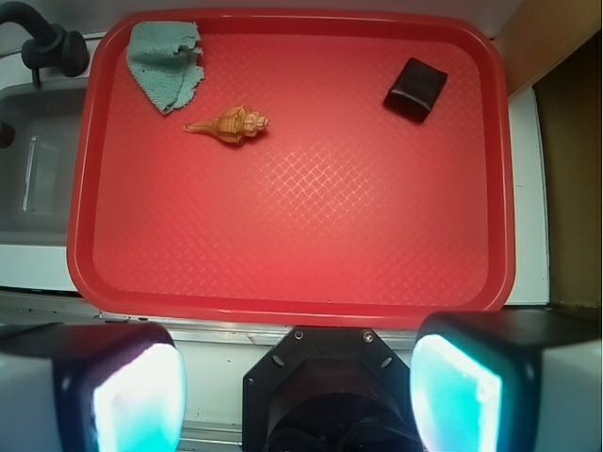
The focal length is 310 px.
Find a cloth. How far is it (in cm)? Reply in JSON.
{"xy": [166, 62], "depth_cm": 30.2}
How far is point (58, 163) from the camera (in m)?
0.338
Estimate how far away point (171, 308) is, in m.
0.286
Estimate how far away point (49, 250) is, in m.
0.322
